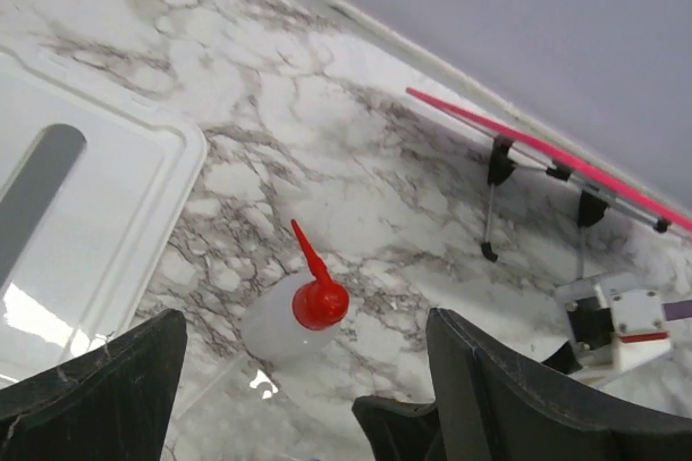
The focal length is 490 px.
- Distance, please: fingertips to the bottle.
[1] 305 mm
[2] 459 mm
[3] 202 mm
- [3] 202 mm
